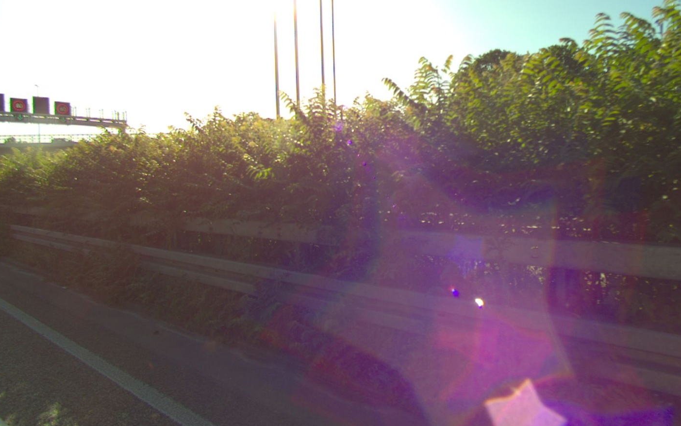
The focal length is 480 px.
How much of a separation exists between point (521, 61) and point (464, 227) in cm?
143

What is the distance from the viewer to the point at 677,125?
8.72ft

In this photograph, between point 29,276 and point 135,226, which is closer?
point 135,226

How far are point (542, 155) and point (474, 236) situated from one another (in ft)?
2.34

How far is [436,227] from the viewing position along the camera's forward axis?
3828 millimetres

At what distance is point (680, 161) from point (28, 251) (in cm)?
1120

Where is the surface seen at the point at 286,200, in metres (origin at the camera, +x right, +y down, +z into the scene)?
(-0.53, -0.13, 4.87)

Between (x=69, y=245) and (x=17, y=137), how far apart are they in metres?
70.9

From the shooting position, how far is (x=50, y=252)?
9828 millimetres

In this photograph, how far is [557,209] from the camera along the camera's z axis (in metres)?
3.08

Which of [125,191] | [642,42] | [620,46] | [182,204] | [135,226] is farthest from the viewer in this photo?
[125,191]

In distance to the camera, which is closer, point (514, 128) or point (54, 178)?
point (514, 128)

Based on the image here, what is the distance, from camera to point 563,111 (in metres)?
3.07

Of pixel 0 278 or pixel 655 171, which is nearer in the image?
pixel 655 171

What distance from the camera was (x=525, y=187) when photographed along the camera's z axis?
10.3 feet

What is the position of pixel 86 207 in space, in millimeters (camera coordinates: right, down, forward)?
(-4018, -106, 8031)

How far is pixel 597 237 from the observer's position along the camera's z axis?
9.86 feet

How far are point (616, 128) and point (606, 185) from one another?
20.6 inches

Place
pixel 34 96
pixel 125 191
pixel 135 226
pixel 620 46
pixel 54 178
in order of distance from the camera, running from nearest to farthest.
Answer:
pixel 620 46 → pixel 135 226 → pixel 125 191 → pixel 54 178 → pixel 34 96

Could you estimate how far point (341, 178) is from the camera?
425 cm

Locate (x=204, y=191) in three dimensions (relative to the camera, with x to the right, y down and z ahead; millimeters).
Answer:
(-1855, -294, 6791)

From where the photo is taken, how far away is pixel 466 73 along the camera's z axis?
12.6 feet

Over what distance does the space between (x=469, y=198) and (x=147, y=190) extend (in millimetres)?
5160
